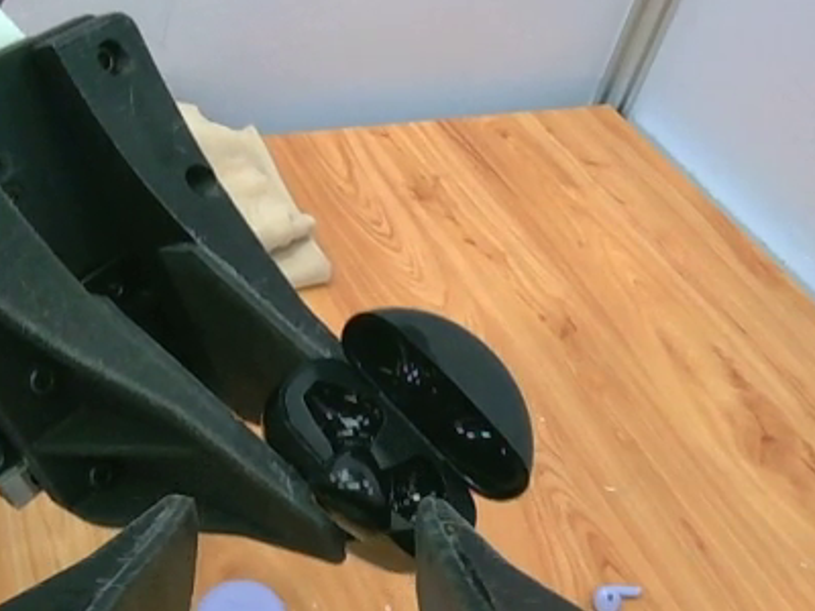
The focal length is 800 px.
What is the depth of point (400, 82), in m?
0.762
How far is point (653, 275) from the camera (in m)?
0.661
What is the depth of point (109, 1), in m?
0.607
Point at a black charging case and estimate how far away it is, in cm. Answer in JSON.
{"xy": [392, 424], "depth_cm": 15.6}
